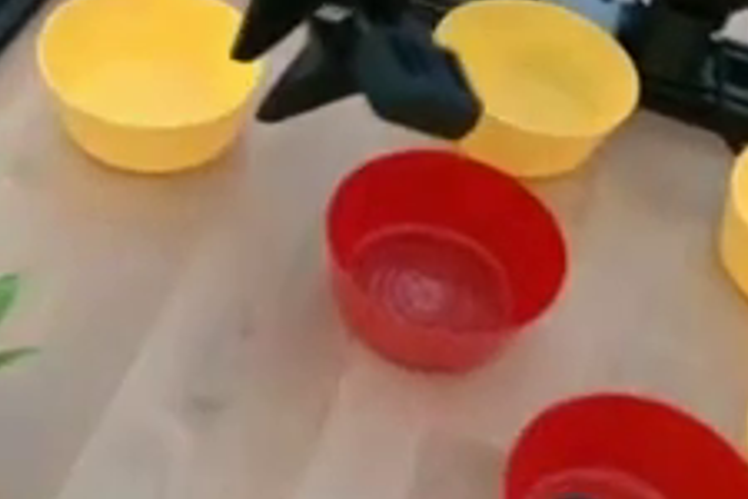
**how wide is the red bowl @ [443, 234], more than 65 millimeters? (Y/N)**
Y.

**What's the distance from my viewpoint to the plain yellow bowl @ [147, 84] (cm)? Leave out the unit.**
61.4

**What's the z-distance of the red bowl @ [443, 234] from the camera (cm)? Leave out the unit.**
57.2

